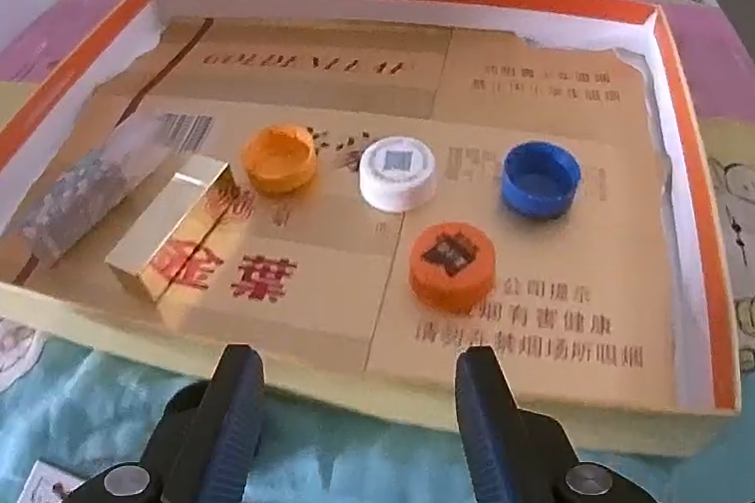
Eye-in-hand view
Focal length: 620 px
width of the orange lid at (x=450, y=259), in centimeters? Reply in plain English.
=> The orange lid at (x=450, y=259) measures 3 cm across.
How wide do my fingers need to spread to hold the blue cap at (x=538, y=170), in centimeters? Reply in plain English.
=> The estimated width of the blue cap at (x=538, y=170) is 3 cm.
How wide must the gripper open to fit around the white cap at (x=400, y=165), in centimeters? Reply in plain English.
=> For the white cap at (x=400, y=165), the width is 3 cm.
